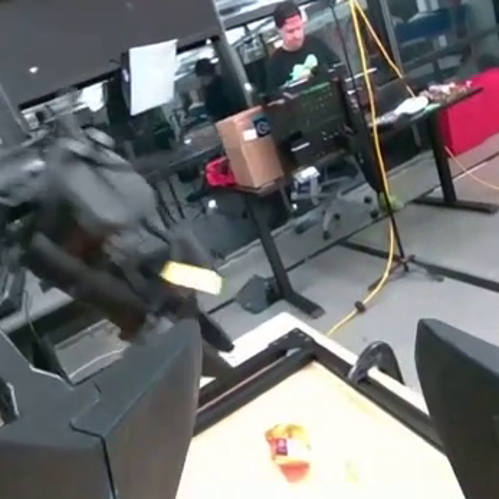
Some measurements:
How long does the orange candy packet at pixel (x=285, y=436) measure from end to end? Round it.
Approximately 0.07m.
